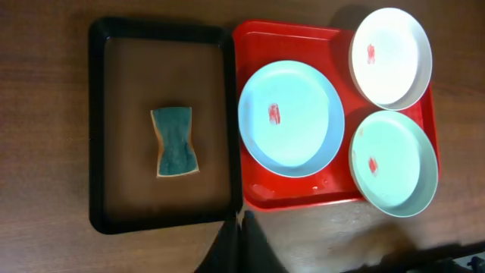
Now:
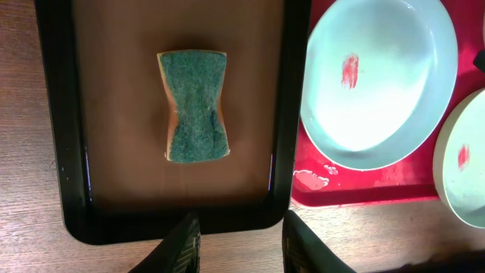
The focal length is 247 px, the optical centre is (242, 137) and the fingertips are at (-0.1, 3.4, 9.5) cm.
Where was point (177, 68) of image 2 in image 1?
[162, 117]
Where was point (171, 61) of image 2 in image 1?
[159, 113]
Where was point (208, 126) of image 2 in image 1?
[183, 151]
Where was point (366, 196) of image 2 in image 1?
[309, 200]
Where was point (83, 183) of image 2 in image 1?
[100, 200]
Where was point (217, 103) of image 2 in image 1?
[188, 136]
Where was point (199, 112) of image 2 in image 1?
[176, 142]
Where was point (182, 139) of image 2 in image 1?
[166, 160]
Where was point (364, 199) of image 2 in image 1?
[307, 202]
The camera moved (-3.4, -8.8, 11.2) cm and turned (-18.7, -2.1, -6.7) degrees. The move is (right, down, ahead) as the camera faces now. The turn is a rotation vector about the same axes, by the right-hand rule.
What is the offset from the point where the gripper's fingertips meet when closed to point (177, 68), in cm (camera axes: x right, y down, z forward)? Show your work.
Same point in image 1: (162, 117)
Lens distortion: small
Without the rotation = (162, 117) rotated by (18.7, 2.1, 6.7) degrees = (173, 22)
Shift in y = 22 - 68 = -46 px
Pixels from centre = 22 - 137 = -115 px
Depth = (focal length × move down - pixels from centre × move ahead) / shift = (247 × (-8.8) - (-115) × 11.2) / (-46) = (-2173.6 - (-1288)) / (-46) = -885.6 / (-46) = 19.3 cm
Right of the camera = (x - centre x) × depth / focal length = (177 - 242) × 19.3 / 247 = -5.1 cm
Down from the camera = (y - centre y) × depth / focal length = (68 - 137) × 19.3 / 247 = -5.4 cm
From the fingertips = (right, down, depth) - fingertips = (-5.1, -5.4, 19.3) - (-0.1, 3.4, 9.5) = (-5.0, -8.8, 9.8) cm
Would the fingertips close on that exact spot? no
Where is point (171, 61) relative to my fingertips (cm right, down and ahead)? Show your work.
Same point in image 1: (159, 113)
Lens distortion: small
Without the rotation = (159, 113) rotated by (18.7, 2.1, 6.7) degrees = (170, 16)
Shift in y = 16 - 61 = -45 px
Pixels from centre = 16 - 137 = -121 px
Depth = (focal length × move down - pixels from centre × move ahead) / shift = (247 × (-8.8) - (-121) × 11.2) / (-45) = (-2173.6 - (-1355.2)) / (-45) = -818.4 / (-45) = 18.2 cm
Right of the camera = (x - centre x) × depth / focal length = (171 - 242) × 18.2 / 247 = -5.2 cm
Down from the camera = (y - centre y) × depth / focal length = (61 - 137) × 18.2 / 247 = -5.6 cm
From the fingertips = (right, down, depth) - fingertips = (-5.2, -5.6, 18.2) - (-0.1, 3.4, 9.5) = (-5.1, -9.0, 8.7) cm
Would the fingertips close on that exact spot? no
